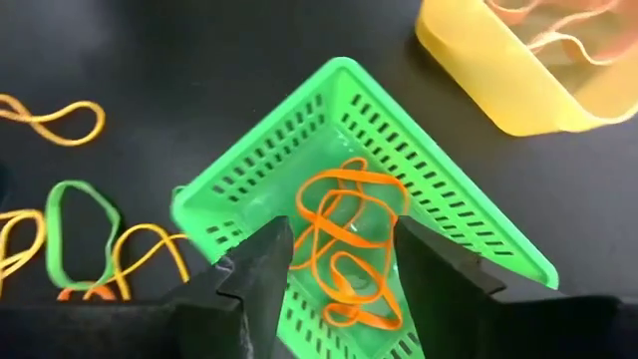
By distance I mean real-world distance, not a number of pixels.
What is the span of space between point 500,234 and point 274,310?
0.124m

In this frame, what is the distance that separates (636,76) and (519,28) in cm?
6.9

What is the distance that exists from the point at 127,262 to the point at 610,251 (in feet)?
1.007

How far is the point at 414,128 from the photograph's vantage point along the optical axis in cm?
15.6

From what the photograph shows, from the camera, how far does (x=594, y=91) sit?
19.9 centimetres

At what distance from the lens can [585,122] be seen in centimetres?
15.5

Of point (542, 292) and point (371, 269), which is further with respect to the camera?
point (371, 269)

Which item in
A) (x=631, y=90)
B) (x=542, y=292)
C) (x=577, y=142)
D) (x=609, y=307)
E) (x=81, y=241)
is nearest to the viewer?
(x=609, y=307)

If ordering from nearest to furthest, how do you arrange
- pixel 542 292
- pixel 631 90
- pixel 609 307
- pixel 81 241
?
pixel 609 307 → pixel 542 292 → pixel 631 90 → pixel 81 241

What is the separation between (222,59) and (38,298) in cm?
18.4

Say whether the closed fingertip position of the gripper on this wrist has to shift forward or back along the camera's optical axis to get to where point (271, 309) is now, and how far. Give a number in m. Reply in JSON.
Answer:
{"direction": "back", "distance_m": 0.032}

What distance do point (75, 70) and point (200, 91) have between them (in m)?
0.083

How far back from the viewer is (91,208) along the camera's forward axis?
0.198 m

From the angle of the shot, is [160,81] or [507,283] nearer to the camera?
[507,283]

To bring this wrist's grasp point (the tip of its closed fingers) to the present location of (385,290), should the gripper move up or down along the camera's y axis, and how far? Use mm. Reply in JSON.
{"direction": "down", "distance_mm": 48}

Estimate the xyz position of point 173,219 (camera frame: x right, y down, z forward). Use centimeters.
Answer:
(-8.9, 2.6, 19.9)

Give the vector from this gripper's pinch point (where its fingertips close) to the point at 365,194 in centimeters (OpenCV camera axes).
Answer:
(1.9, -0.7, 9.3)

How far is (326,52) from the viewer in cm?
21.9

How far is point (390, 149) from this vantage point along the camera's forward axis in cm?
18.1

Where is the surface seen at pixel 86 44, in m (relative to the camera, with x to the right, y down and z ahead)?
(-0.153, -0.088, 0.212)

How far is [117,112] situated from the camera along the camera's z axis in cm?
20.7

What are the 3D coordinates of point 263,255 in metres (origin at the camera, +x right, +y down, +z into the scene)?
(-0.013, 0.018, 0.075)

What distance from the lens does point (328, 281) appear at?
19.5 centimetres

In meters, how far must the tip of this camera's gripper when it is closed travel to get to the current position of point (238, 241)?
0.084

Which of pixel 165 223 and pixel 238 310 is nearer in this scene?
pixel 238 310

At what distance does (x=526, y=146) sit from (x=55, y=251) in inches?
12.04

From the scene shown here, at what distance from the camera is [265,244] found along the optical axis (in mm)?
82
